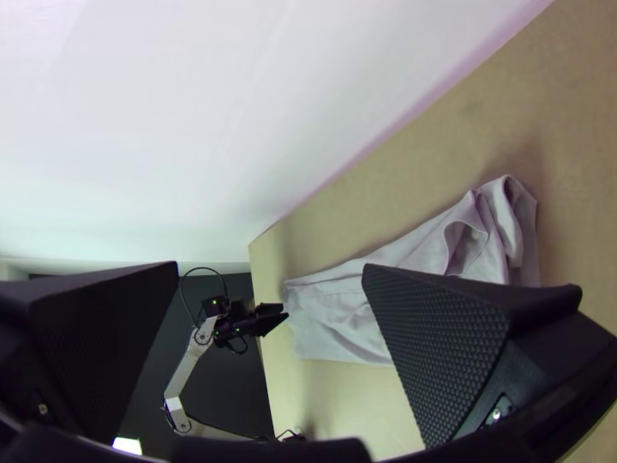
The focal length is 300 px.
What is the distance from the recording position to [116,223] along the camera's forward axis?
0.667m

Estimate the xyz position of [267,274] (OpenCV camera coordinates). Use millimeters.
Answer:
(-124, 136, 906)

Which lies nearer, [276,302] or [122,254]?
[276,302]

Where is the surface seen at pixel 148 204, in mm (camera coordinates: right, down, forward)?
(-356, -54, 589)

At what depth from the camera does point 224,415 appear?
62.61 inches

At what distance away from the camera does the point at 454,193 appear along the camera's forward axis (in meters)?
0.344

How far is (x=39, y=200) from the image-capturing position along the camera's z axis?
454 millimetres

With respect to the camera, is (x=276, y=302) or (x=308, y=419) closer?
(x=308, y=419)

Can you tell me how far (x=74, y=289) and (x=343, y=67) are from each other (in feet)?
1.122

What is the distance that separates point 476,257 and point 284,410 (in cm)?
81.2

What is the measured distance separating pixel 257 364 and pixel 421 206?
5.768ft

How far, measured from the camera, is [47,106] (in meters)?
0.235

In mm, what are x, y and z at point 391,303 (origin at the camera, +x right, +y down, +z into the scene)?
(27, 24, 92)

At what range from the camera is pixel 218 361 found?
5.603 feet

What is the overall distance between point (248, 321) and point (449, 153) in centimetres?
61.4

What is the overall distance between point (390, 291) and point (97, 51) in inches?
12.83

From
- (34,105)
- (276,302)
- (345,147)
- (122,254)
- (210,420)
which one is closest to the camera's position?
(34,105)

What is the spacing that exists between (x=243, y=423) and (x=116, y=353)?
6.629 ft

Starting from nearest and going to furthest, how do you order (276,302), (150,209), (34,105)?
(34,105) → (150,209) → (276,302)

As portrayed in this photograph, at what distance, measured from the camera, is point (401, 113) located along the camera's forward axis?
41.0 centimetres

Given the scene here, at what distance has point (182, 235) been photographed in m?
0.845

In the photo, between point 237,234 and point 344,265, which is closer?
point 344,265

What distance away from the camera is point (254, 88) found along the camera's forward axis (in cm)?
31.8
